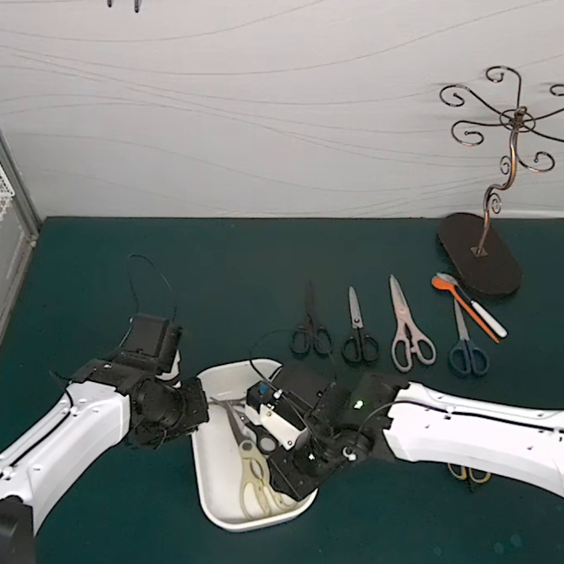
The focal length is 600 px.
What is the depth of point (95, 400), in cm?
58.9
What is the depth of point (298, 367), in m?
0.660
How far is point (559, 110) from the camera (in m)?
0.947
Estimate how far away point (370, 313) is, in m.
1.092
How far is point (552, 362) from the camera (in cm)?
102.9
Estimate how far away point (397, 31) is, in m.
0.959
